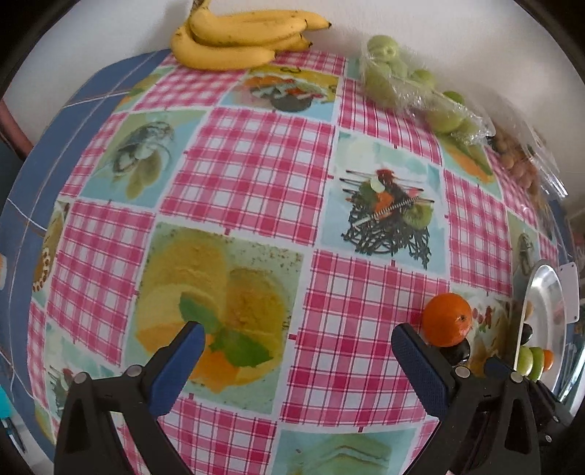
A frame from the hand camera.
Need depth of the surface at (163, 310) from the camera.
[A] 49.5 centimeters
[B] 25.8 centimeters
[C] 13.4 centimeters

[C]

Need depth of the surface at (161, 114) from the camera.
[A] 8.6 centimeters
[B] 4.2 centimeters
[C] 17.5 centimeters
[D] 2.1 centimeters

[C]

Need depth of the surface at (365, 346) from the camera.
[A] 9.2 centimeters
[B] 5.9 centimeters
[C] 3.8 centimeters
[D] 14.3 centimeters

[D]

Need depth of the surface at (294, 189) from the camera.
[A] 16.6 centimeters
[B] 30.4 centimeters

[A]

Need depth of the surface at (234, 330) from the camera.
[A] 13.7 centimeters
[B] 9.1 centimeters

[A]

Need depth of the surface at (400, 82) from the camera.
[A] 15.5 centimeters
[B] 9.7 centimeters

[A]

